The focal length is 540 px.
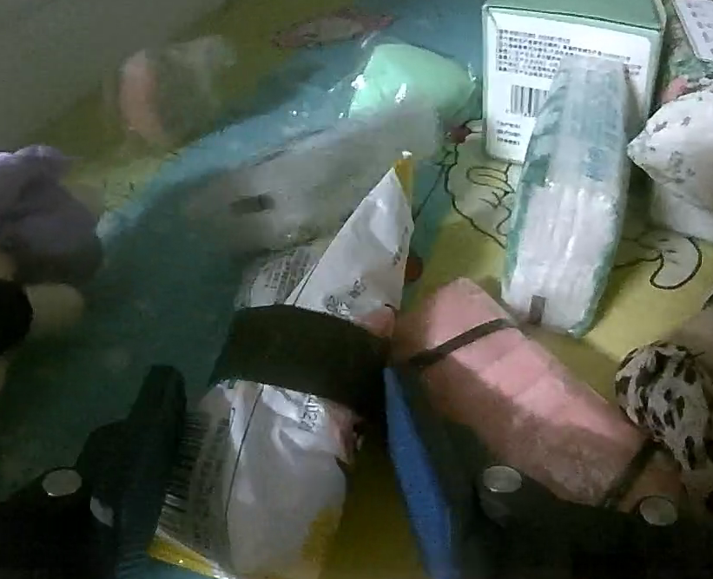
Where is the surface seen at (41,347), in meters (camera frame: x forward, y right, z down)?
(0.158, -0.105, 0.022)

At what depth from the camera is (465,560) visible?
0.232 ft

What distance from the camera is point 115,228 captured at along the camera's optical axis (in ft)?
0.66

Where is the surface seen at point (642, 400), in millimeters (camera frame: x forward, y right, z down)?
(101, 61, 25)

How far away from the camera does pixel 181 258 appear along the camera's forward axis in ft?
0.61

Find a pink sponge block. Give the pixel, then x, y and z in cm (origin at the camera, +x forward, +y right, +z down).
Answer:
(516,402), at (11.7, 3.7, 2.6)

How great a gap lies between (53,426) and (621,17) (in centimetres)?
22.6

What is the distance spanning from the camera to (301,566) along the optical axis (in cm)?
9.6

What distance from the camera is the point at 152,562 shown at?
11.0 cm

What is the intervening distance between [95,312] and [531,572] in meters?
0.16

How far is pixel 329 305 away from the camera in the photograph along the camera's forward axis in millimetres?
122

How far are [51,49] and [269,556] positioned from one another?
318 millimetres

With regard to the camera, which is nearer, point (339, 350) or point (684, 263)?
point (339, 350)

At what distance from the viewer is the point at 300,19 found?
0.35 metres

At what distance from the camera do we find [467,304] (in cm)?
14.0

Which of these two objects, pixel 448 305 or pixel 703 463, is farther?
pixel 448 305

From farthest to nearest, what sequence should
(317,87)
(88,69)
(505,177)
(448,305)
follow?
1. (88,69)
2. (317,87)
3. (505,177)
4. (448,305)

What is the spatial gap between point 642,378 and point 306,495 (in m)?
0.07

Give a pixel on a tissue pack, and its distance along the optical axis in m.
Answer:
(568, 202), 0.115 m
